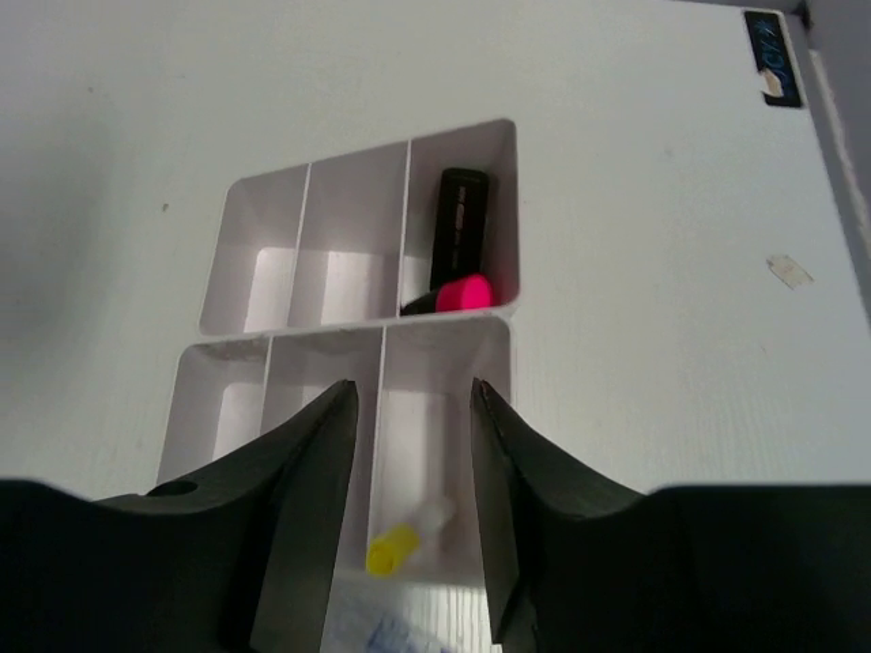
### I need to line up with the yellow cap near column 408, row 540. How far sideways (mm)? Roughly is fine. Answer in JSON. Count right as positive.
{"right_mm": -4}

